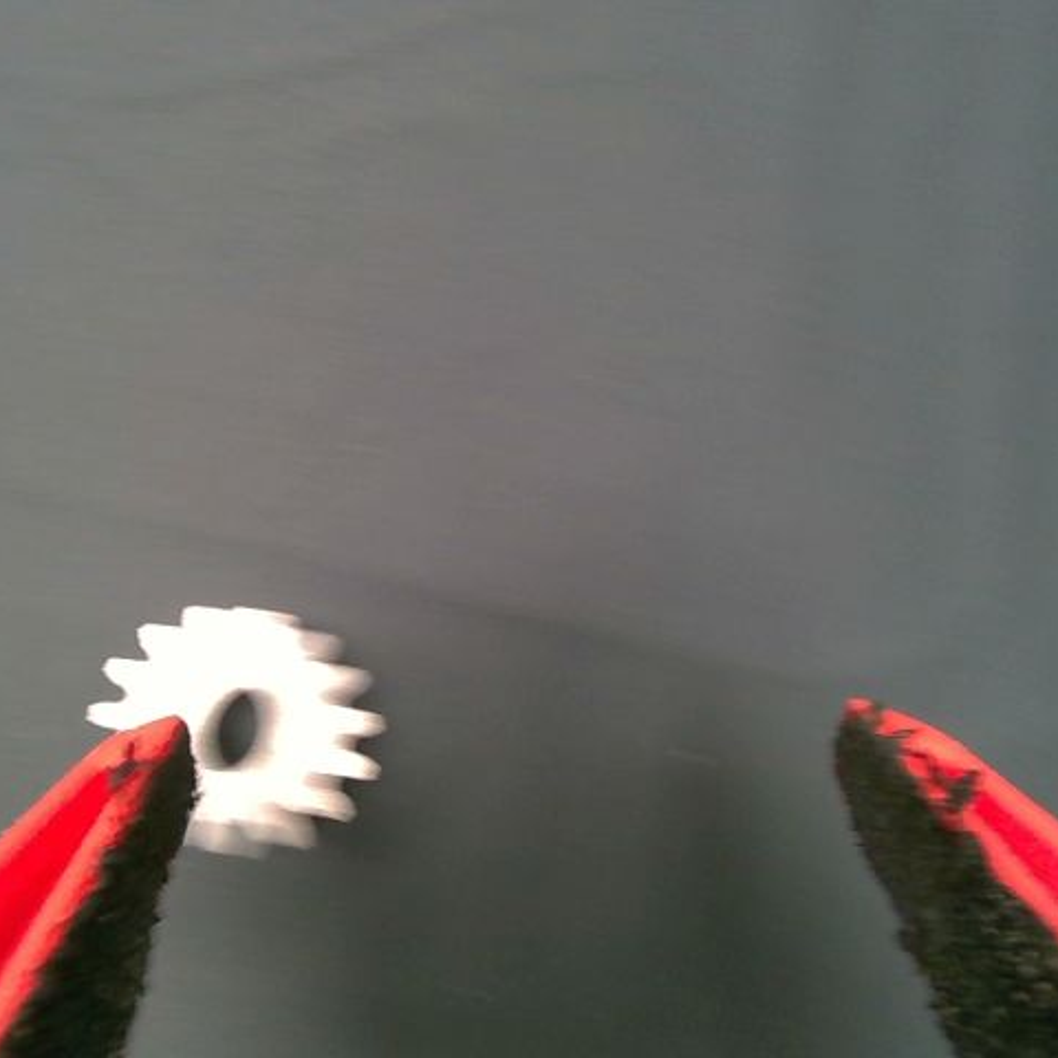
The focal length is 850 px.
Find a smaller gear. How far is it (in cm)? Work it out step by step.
Location: (217, 660)
Edges: (171, 626), (324, 817)
Size in pixels = sqrt((324 - 171)**2 + (817 - 626)**2) = 245 px
Physical size ~ 4.3 cm
Depth = focal length * physical size / size in pixels = 850 * 4.3 / 245 = 14.9 cm
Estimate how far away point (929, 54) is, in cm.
18.9
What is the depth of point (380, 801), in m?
0.17
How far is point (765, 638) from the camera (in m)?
0.17
